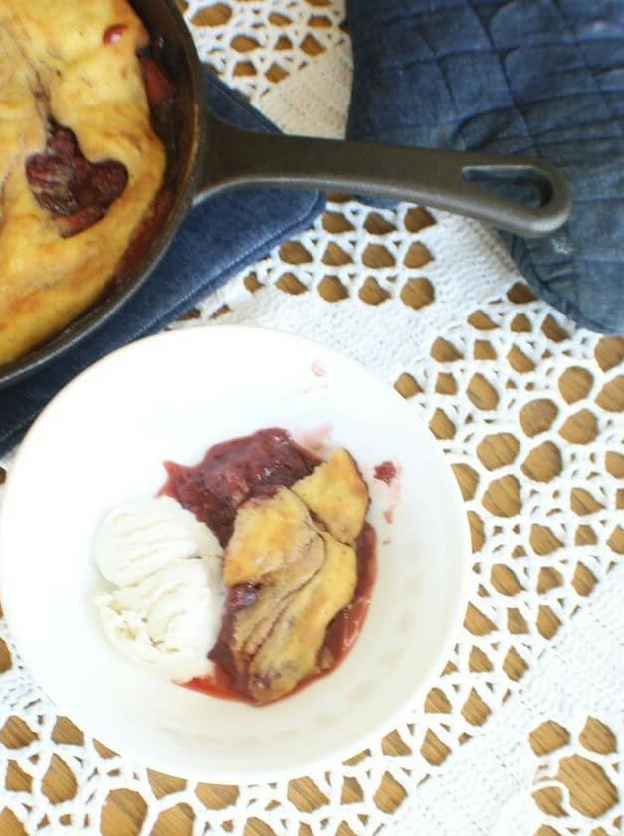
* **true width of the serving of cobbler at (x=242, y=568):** 11 centimeters
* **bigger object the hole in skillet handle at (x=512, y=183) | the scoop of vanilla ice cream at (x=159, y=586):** the scoop of vanilla ice cream
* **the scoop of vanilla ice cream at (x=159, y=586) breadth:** 5 centimeters
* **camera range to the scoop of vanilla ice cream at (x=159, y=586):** 55 centimeters
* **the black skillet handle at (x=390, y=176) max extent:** 14 centimeters
